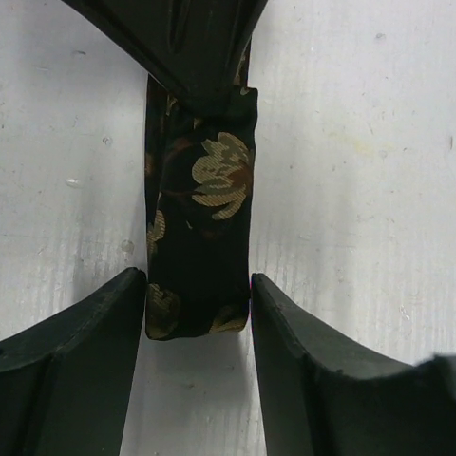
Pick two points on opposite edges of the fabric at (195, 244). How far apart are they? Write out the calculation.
True size ≈ 7.0 cm
Endpoints: (192, 336), (201, 118)
Size in the image = √((201 − 192)² + (336 − 118)²) = 218 px
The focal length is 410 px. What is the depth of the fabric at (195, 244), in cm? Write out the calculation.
Distance = focal length × true size ÷ size in the image = 410 × 7.0 ÷ 218 = 13.2 cm
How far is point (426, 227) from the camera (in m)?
0.179
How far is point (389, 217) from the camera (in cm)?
17.7
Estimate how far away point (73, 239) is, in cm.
16.0
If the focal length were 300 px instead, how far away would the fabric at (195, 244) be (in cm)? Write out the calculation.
Distance = focal length × true size ÷ size in the image = 300 × 7.0 ÷ 218 = 9.6 cm
